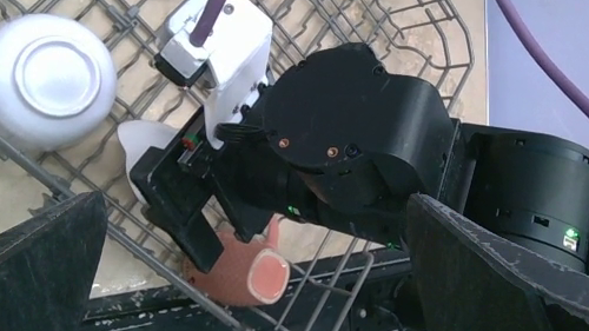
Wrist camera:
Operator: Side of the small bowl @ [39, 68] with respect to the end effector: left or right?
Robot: Left, no doubt.
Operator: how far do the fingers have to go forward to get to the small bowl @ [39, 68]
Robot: 0.187m.
